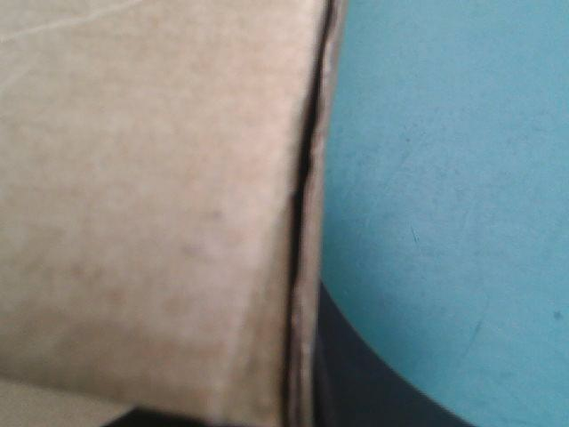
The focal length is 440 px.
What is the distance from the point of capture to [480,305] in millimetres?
227

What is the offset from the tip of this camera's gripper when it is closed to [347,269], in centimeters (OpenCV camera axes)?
(3.3, 1.0, 11.8)

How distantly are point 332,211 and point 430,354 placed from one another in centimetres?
8.9

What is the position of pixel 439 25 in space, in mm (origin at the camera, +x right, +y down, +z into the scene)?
(92, -98, 260)

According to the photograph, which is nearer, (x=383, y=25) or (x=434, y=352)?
(x=434, y=352)

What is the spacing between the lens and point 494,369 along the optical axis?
0.723 feet

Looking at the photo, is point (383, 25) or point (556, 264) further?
point (383, 25)

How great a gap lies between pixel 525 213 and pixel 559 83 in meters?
0.075

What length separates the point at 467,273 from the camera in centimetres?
23.0

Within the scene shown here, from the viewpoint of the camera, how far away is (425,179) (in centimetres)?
24.3

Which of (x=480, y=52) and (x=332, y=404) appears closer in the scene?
(x=332, y=404)

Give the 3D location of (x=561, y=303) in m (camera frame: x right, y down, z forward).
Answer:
(0.138, 0.055, 0.221)

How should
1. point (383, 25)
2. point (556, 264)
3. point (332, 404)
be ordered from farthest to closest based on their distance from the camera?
1. point (383, 25)
2. point (556, 264)
3. point (332, 404)

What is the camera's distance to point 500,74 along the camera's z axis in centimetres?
24.8

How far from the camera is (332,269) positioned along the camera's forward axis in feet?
0.792

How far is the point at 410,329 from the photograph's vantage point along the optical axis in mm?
230

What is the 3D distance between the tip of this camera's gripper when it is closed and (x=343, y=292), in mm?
122

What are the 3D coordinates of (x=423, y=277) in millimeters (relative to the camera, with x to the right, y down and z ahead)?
(74, 45, 233)

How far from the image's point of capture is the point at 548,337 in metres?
0.219

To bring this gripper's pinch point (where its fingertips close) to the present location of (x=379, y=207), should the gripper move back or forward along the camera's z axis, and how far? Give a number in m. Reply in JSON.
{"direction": "forward", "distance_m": 0.121}

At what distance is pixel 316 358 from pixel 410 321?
165 millimetres

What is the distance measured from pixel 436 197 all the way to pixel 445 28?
0.333 ft

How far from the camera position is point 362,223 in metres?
0.243

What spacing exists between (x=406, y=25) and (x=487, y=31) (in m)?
0.045

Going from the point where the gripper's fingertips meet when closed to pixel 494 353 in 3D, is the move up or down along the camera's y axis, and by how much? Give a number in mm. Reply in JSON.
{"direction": "down", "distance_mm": 48}

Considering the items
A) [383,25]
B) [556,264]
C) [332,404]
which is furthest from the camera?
[383,25]

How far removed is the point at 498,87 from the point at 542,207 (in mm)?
70
